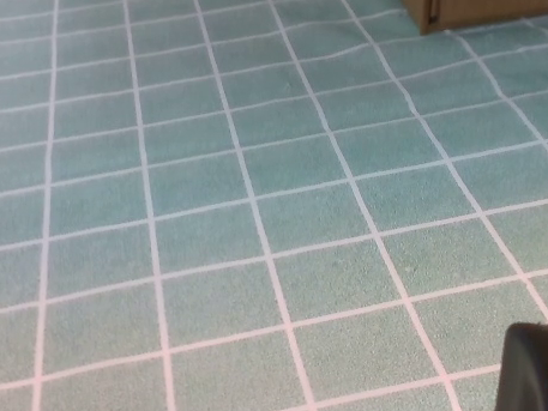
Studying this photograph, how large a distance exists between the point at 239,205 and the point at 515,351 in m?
0.23

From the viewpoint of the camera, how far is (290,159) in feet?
1.17

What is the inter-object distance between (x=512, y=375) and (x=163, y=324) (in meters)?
0.19

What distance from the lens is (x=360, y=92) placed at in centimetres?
39.8

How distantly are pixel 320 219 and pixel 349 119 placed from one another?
0.262 feet

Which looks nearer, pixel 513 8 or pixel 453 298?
pixel 453 298

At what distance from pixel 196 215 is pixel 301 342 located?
0.09 metres

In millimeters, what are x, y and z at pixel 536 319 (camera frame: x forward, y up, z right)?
(271, -43, 98)

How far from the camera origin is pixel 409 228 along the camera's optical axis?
31.4cm

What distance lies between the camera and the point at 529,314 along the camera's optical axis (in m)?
0.27

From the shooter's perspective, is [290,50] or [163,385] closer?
[163,385]

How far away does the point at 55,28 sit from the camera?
1.588 ft

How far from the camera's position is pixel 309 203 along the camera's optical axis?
332 millimetres

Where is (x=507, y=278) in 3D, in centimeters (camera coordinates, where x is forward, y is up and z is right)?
(28.7, -2.9, 9.2)

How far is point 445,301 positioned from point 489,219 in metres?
0.05

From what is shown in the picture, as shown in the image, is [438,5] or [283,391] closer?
[283,391]

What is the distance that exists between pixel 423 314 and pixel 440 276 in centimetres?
2.2

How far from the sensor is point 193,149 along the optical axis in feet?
1.22

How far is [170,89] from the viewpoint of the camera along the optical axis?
0.42 meters

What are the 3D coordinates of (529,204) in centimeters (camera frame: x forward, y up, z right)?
(32.0, 0.0, 11.2)

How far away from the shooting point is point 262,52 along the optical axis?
44.0 centimetres
